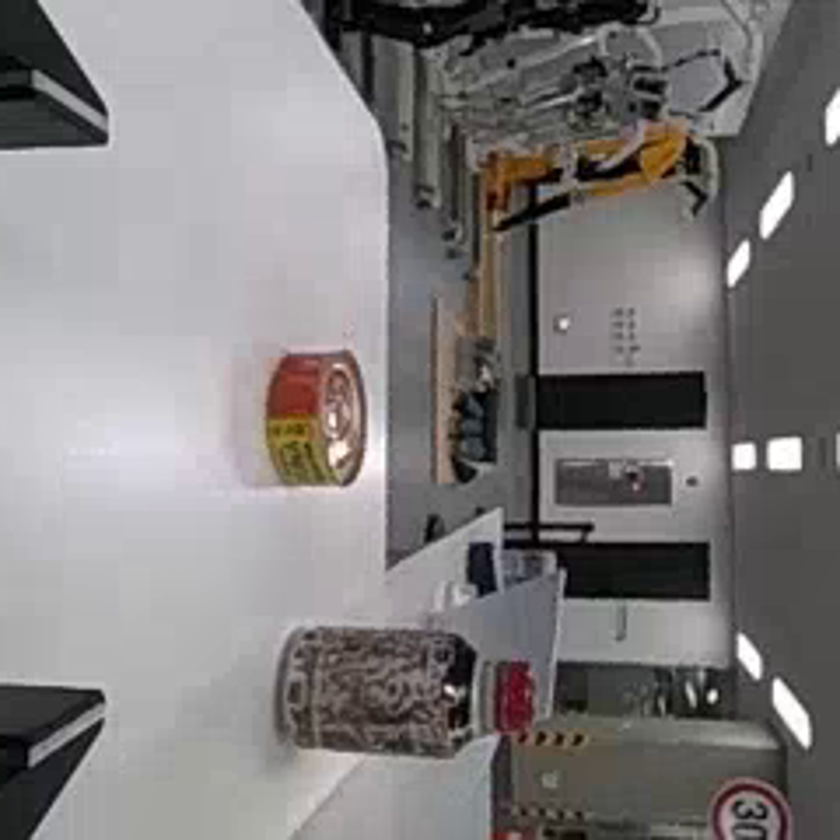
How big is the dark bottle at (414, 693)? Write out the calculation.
Real span ≈ 13.7 cm
Edge pixels: (280, 688), (532, 698)
Apparent span = √((532 - 280)² + (698 - 688)²) = 252 px
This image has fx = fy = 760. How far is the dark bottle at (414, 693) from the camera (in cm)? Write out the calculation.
Depth = focal length · real span / apparent span = 760 · 13.7 / 252 = 41.3 cm
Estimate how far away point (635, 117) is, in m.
3.974
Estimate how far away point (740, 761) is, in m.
7.532
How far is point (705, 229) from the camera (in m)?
10.579
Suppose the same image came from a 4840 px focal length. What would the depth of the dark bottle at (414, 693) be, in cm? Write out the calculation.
Depth = focal length · real span / apparent span = 4840 · 13.7 / 252 = 263.1 cm
